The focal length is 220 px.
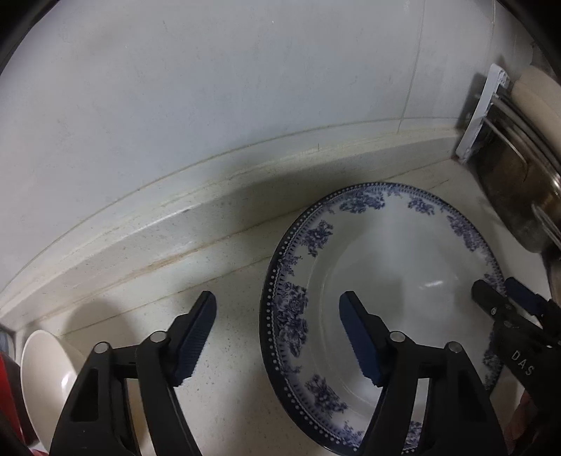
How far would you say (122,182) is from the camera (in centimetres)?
10.1

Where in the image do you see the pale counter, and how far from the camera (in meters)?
(228, 386), 0.108 meters

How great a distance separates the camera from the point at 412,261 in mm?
143

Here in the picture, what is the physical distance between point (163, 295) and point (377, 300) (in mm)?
153

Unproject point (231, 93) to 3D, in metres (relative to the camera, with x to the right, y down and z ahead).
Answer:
(-0.024, -0.075, 0.092)

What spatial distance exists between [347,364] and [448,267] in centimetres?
11.7

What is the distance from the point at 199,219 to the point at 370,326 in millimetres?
119

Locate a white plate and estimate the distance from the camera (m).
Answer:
[403,263], 0.143 m

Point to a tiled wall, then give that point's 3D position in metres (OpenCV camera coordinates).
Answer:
(210, 88), at (-0.034, -0.075, 0.085)

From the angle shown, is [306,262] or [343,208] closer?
[306,262]

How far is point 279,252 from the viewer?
0.458ft

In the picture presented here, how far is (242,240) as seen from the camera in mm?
161

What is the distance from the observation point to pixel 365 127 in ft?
0.480

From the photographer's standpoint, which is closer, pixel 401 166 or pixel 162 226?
pixel 162 226

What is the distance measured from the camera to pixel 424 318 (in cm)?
12.0

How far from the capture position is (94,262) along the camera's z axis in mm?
117

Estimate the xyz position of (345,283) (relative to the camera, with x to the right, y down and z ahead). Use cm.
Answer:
(4.5, 3.1, 13.8)

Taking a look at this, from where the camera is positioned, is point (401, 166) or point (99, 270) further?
point (401, 166)

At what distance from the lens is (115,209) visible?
0.363 ft

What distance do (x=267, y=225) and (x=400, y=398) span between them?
144 millimetres

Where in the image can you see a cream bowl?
[46, 379]
